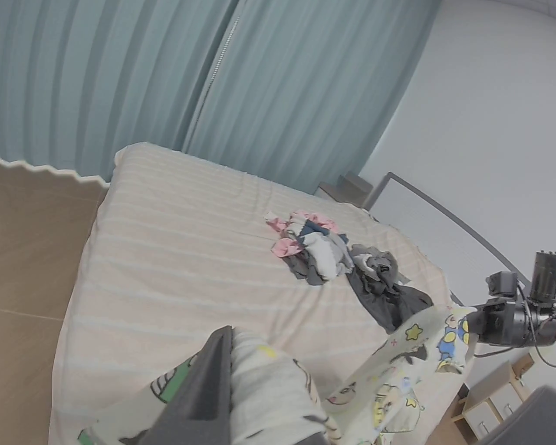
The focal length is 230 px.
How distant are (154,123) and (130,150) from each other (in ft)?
1.22

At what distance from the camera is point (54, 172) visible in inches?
39.75

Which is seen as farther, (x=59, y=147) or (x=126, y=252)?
(x=59, y=147)

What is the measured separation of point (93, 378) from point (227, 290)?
13.17 inches

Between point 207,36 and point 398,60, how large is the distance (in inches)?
66.86

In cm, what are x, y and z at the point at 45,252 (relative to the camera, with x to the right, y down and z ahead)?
(-96.8, 14.1, 63.2)

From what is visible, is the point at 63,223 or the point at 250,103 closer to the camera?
the point at 63,223

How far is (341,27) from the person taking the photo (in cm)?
130.6

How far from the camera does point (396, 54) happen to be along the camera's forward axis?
1632 millimetres

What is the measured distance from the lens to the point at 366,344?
1.953 ft

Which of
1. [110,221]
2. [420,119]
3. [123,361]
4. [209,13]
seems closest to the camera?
[123,361]

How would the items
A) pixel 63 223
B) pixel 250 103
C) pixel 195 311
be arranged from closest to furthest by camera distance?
pixel 195 311 < pixel 63 223 < pixel 250 103

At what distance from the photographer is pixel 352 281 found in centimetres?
84.9

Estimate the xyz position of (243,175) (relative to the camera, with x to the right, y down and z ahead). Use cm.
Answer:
(-19.8, -27.7, 130.2)

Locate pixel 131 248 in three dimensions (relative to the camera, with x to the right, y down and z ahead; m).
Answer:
(-0.341, 0.064, 0.457)

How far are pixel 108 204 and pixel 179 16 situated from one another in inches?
44.43

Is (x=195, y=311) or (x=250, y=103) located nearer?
(x=195, y=311)

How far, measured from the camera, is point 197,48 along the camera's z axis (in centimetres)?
102.0

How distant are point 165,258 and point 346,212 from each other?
149.3cm

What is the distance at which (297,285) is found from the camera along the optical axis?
2.209 ft

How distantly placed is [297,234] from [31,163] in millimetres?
1711

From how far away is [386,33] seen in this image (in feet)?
4.80

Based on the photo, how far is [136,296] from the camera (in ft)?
1.21
